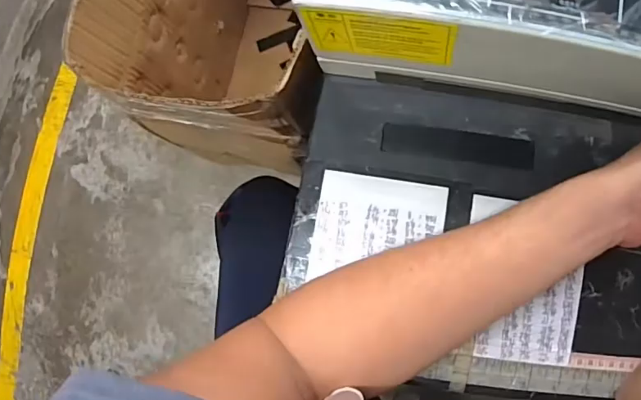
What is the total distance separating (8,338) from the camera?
1204mm

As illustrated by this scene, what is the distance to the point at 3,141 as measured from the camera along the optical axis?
1292 millimetres

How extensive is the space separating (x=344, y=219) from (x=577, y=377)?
232mm

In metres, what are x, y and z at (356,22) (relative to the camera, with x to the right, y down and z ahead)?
(0.022, -0.114, 0.311)

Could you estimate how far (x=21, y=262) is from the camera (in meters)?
1.213

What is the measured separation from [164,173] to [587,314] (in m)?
1.036

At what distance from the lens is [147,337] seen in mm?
1152

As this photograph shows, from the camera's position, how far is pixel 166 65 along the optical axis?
0.652 m

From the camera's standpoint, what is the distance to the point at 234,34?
86.1cm

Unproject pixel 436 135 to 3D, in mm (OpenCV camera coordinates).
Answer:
(94, -52, 398)

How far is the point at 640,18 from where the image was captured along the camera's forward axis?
25.0 cm

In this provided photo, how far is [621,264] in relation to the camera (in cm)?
35.4

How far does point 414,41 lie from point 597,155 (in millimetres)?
189

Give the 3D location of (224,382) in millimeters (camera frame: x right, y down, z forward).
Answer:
(-52, 98, 254)

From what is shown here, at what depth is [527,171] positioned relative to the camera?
1.255 feet
